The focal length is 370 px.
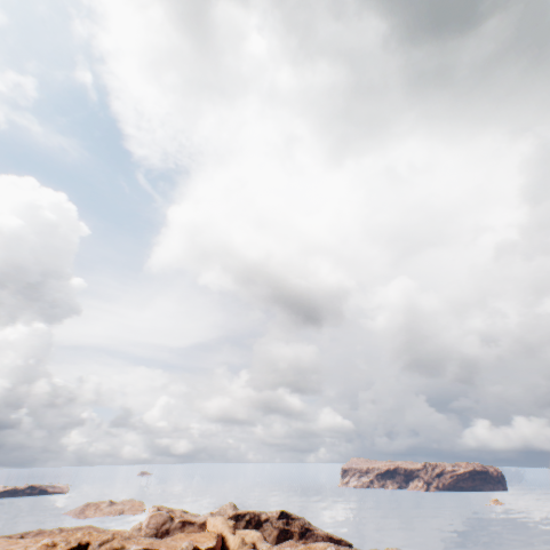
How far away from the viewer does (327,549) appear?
6301 cm

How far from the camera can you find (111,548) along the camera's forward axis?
55538 mm

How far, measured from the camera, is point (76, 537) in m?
64.1

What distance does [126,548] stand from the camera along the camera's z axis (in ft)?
185
